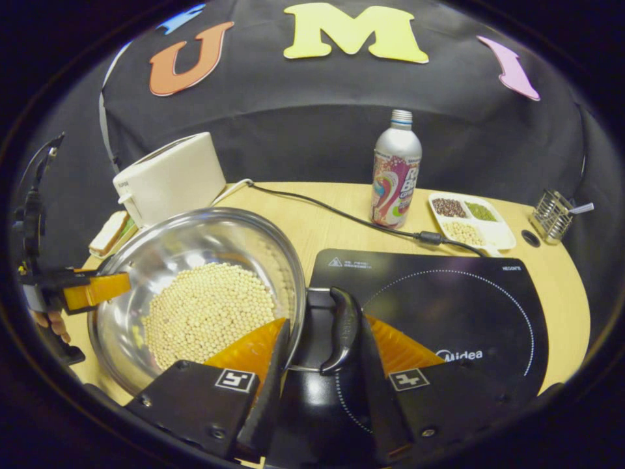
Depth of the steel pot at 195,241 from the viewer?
9.5in
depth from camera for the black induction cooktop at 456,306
5.6in
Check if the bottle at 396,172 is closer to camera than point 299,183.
yes
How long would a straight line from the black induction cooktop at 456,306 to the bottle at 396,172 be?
7.8in
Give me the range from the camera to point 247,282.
8.8in
